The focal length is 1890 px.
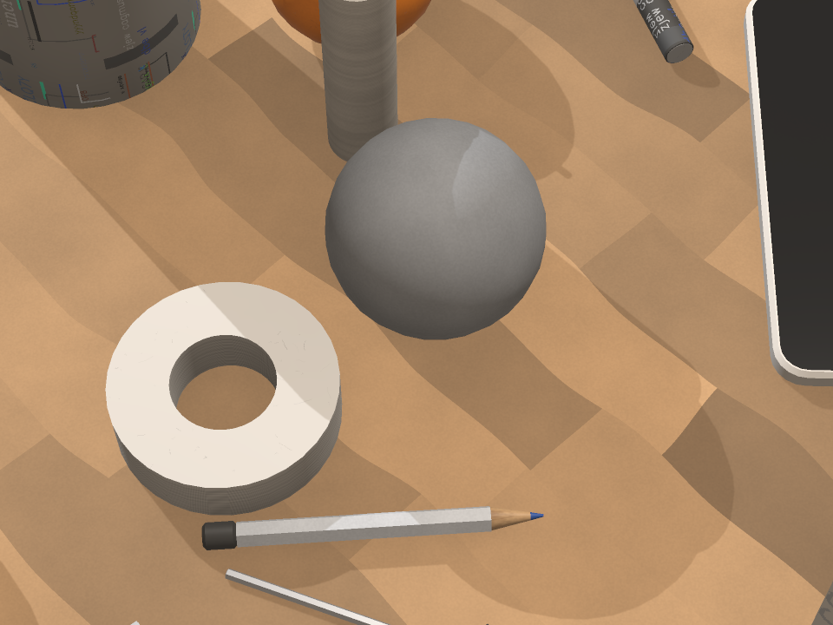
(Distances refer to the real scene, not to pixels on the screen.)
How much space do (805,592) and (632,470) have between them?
0.203 ft

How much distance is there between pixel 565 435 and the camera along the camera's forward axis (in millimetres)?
571

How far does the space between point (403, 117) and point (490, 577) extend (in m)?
0.167

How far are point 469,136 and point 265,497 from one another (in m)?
0.121

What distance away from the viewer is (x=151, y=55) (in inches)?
24.34

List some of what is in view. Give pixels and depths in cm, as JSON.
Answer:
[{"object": "ball", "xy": [436, 228], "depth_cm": 53.6}, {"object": "pencil", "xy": [359, 526], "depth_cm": 54.8}]

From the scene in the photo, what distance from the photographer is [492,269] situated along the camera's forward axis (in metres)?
0.543

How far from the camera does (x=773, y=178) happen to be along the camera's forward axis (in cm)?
60.9

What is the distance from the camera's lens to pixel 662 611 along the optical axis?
0.543 metres

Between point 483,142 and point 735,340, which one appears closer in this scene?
point 483,142

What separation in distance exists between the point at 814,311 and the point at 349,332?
5.68 inches

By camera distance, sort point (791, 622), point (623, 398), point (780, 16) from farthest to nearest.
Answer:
point (780, 16) > point (623, 398) > point (791, 622)

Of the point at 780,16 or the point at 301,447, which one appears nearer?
the point at 301,447

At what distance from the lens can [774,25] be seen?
2.103ft

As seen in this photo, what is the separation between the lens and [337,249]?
0.555m

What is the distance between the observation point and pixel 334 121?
60.7 cm

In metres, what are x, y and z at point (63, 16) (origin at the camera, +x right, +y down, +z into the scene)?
(-0.109, -0.092, 0.585)

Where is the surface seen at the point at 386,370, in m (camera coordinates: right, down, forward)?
(-0.009, 0.018, 0.583)
